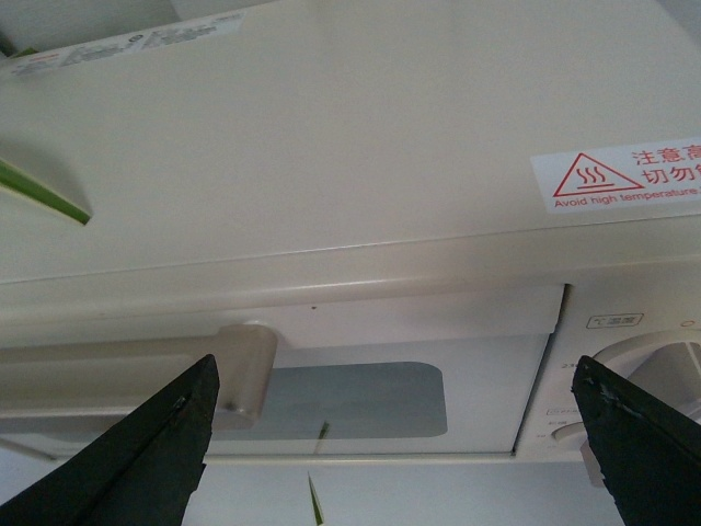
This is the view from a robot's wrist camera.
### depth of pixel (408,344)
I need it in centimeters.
13.5

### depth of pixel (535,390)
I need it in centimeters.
15.9

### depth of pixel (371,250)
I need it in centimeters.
11.6

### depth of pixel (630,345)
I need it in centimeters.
12.4

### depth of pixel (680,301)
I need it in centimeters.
10.7

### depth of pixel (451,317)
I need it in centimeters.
11.9

